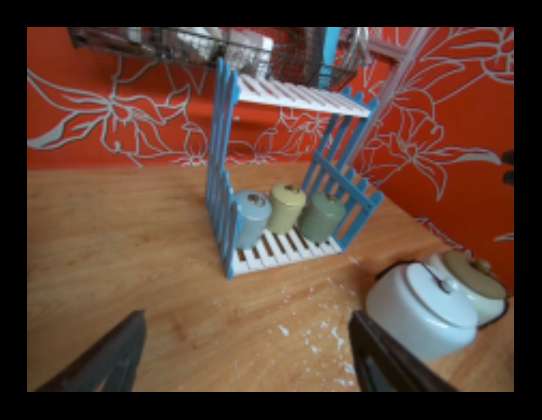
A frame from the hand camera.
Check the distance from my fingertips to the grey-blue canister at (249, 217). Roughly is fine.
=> 267 mm
